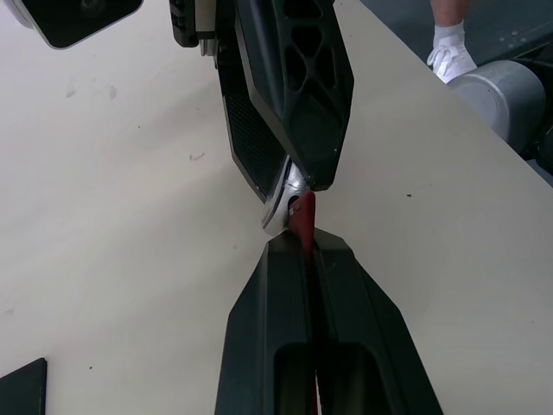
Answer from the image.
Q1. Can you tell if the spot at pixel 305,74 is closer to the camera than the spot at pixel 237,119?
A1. Yep.

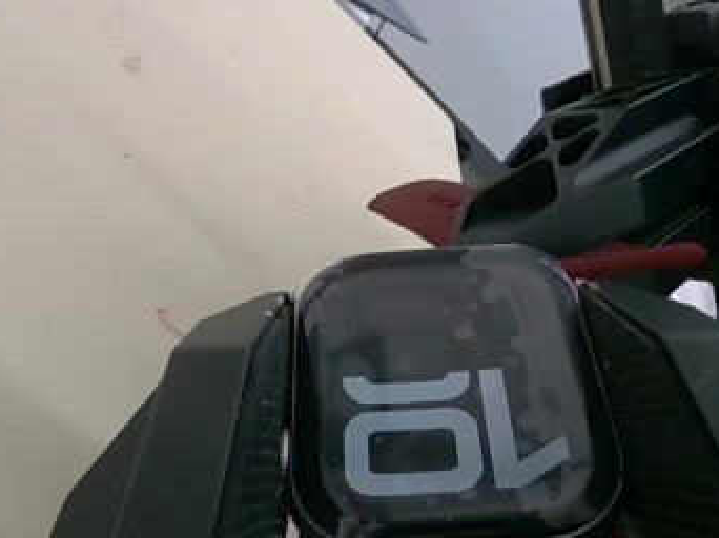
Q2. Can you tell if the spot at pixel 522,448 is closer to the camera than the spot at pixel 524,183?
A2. Yep.

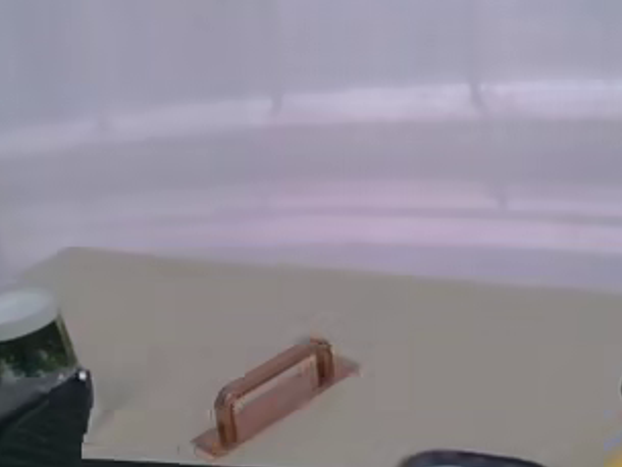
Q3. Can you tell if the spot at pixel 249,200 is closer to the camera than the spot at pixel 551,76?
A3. Nope.

